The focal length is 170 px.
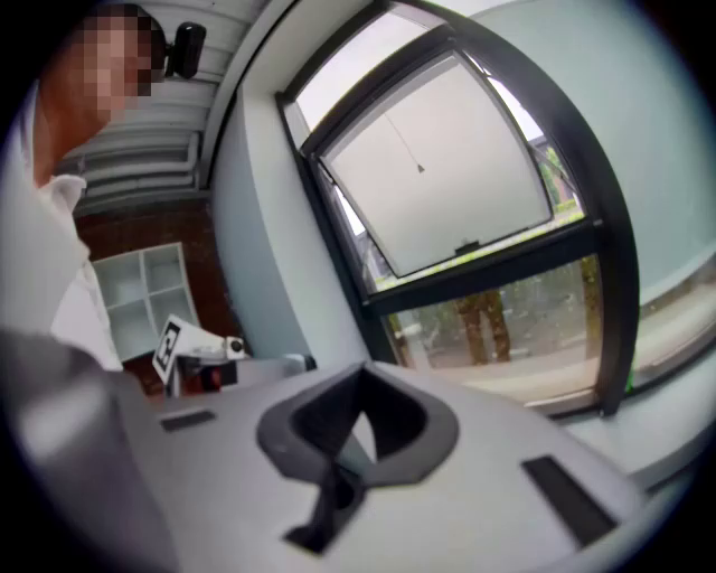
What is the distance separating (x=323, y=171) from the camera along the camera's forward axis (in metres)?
0.750

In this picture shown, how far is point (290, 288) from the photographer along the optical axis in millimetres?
530

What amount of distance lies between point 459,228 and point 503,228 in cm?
19.8

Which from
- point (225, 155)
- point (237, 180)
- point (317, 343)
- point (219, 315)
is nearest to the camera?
point (317, 343)

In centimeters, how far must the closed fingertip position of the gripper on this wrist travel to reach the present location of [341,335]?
55.8

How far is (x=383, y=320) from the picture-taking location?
77.8 centimetres

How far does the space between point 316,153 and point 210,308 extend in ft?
4.659

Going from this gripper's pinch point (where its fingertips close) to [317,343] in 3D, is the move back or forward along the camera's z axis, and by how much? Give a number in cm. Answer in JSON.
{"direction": "forward", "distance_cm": 43.7}

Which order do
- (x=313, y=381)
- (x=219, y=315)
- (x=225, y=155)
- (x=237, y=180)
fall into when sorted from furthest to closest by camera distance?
(x=219, y=315)
(x=225, y=155)
(x=237, y=180)
(x=313, y=381)

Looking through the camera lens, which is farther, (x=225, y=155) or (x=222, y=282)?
(x=222, y=282)

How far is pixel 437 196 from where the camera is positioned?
0.652 m

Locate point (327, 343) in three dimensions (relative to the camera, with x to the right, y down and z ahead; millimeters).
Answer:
(-123, 217, 575)

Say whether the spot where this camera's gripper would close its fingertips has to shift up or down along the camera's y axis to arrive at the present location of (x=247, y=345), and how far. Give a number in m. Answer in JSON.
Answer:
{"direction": "down", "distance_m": 0.503}

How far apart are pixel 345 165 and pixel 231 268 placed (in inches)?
40.53

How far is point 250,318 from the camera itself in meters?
0.968

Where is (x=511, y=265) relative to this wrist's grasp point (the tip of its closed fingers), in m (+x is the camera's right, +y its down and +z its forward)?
(0.417, -0.099, 0.262)

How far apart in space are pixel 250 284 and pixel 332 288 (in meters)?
0.471

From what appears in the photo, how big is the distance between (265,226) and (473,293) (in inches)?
27.98

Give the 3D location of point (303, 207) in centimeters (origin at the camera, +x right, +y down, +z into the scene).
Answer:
(-25.4, -32.9, 68.1)

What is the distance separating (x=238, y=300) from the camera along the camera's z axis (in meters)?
1.085

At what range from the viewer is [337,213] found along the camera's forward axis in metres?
0.719

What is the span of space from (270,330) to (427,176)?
1010mm

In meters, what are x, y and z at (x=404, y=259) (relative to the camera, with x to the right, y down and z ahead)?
(0.232, -0.127, 0.892)

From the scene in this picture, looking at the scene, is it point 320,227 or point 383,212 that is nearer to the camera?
point 320,227

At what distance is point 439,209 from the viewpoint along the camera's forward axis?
26.78 inches

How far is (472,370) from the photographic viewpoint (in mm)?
838

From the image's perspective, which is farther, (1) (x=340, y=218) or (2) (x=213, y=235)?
(2) (x=213, y=235)
